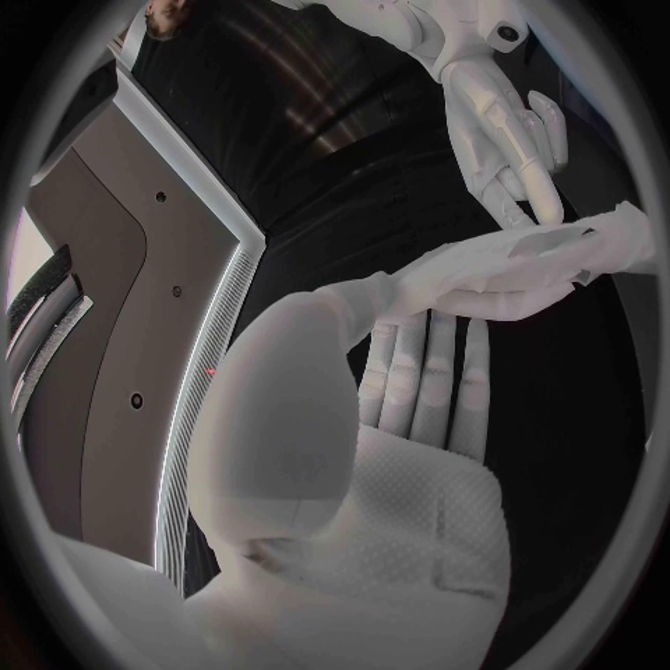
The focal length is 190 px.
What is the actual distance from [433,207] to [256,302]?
1.270 meters

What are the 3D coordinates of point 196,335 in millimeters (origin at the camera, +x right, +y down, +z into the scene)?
(-1036, -2, 1146)

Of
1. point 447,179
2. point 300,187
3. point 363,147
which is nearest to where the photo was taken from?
point 447,179

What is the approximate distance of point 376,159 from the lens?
39.43 inches

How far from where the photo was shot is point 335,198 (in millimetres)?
1202

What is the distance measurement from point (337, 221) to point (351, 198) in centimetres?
15.9

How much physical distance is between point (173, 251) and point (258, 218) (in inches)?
31.90

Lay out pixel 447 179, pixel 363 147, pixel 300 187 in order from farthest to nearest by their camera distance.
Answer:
pixel 300 187, pixel 363 147, pixel 447 179

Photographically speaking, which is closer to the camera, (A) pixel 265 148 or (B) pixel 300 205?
(A) pixel 265 148

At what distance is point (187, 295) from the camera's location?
1.083m

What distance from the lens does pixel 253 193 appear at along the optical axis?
4.307 feet

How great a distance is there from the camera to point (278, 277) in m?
1.291

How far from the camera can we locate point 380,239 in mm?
858

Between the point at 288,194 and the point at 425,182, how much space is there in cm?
102.7

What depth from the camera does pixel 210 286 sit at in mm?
1239

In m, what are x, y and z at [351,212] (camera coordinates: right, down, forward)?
(0.081, -0.611, 1.069)

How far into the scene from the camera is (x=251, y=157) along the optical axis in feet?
3.444

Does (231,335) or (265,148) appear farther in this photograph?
(231,335)

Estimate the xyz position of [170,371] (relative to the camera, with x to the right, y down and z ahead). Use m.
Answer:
(-1.132, 0.196, 0.968)

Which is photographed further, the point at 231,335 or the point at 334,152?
the point at 231,335

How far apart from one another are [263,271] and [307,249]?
527 mm

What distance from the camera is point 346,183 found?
1136 millimetres

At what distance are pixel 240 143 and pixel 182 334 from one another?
1.161 meters
